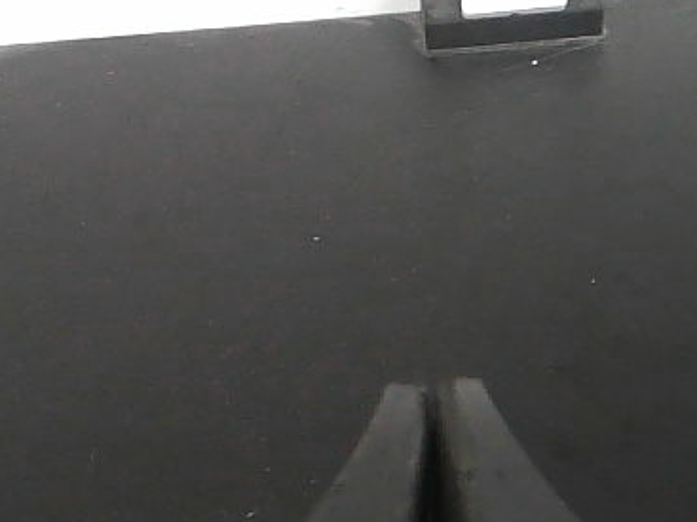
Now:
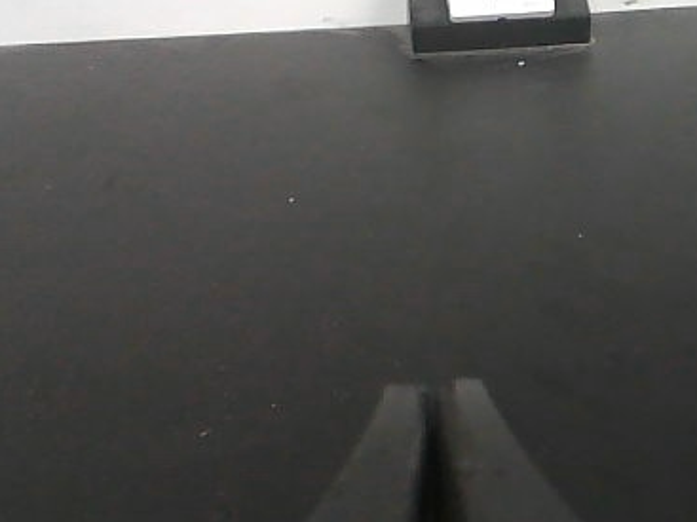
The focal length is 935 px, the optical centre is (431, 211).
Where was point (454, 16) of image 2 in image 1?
[467, 13]
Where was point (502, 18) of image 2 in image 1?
[514, 13]
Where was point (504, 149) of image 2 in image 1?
[519, 172]
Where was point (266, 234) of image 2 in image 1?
[296, 280]
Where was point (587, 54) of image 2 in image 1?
[600, 48]
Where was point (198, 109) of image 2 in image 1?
[220, 124]
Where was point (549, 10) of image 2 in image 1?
[561, 4]
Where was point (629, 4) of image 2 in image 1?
out of view
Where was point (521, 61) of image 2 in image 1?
[534, 60]
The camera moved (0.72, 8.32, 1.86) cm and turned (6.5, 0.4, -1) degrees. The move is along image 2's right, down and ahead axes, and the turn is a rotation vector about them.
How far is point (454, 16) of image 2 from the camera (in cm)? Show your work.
In image 1: (467, 13)
Lens distortion: small
With the camera's turn undone = (467, 13) rotated by (-6.5, -0.4, 1) degrees = (462, 122)
Disparity in y = 122 - 16 = 106 px
Pixels from centre = 122 - 211 = -89 px
Depth = (focal length * move down - pixels from centre * move ahead) / disparity = (935 * 8.32 - (-89) * 1.86) / 106 = (7779.2 - (-165.54)) / 106 = 7944.74 / 106 = 75.0 cm
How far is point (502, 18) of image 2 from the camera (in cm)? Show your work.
In image 1: (514, 13)
Lens distortion: small
With the camera's turn undone = (514, 13) rotated by (-6.5, -0.4, 1) degrees = (509, 123)
Disparity in y = 123 - 18 = 105 px
Pixels from centre = 123 - 211 = -88 px
Depth = (focal length * move down - pixels from centre * move ahead) / disparity = (935 * 8.32 - (-88) * 1.86) / 105 = (7779.2 - (-163.68)) / 105 = 7942.88 / 105 = 75.6 cm
